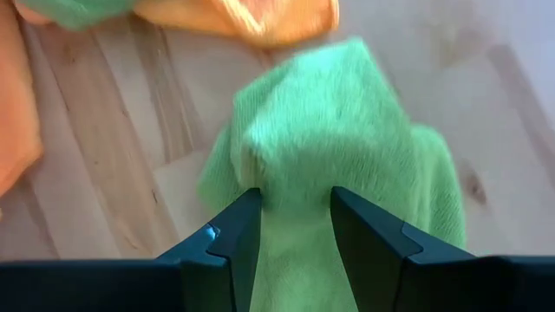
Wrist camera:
depth at the green towel at x=347, y=147 ... 10.5 cm
camera range to the spot at pixel x=30, y=191 ... 19.7 cm
the spot at pixel x=50, y=146 depth (from camera) ... 19.5 cm
